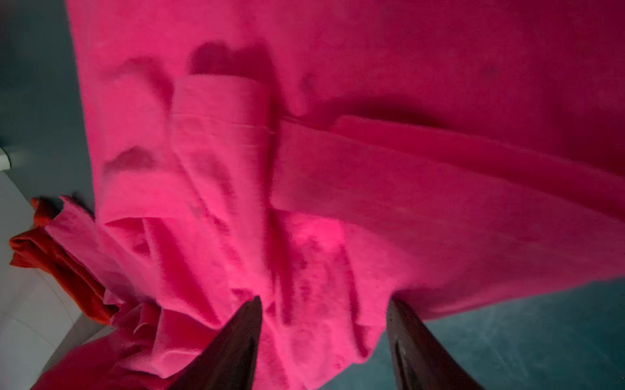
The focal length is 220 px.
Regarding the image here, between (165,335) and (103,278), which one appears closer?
(165,335)

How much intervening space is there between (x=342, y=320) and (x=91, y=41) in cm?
19.8

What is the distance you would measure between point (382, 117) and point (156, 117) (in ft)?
0.391

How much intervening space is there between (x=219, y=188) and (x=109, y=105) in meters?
0.090

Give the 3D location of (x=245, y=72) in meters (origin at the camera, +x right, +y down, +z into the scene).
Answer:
(-0.030, -0.048, 0.095)

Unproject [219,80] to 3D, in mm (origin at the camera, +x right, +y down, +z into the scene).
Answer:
(-38, -42, 89)

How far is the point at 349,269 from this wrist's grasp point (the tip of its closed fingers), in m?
0.028

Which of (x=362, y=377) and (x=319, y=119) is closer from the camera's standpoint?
(x=319, y=119)

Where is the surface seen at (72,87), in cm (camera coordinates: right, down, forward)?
(-20.1, -8.1, 18.1)

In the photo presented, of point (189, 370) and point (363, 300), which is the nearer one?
point (189, 370)

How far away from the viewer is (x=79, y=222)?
297 mm

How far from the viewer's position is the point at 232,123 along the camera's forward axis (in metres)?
0.092

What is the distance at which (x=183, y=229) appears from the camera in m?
0.168

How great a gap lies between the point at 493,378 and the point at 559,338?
1.59 inches

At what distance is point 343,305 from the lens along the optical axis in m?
0.115

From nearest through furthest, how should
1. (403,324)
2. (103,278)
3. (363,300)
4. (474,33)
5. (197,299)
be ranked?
1. (474,33)
2. (403,324)
3. (363,300)
4. (197,299)
5. (103,278)

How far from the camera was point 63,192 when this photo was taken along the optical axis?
303 mm

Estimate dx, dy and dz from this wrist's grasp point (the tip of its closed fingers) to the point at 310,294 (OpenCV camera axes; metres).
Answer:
(-0.003, 0.003, 0.027)

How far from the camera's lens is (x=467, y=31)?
0.207 ft

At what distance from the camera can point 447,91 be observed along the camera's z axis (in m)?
0.071

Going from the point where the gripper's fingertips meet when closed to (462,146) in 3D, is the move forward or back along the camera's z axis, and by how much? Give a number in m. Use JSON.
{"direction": "back", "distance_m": 0.025}

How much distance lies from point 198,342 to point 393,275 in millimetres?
208

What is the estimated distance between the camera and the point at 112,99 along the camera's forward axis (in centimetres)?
12.6

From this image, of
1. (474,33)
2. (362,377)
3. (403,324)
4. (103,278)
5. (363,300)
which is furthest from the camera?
(103,278)

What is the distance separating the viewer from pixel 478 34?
0.063m

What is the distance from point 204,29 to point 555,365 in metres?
0.204

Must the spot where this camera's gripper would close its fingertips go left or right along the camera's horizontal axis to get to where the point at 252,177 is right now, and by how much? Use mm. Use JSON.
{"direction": "left", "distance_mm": 29}
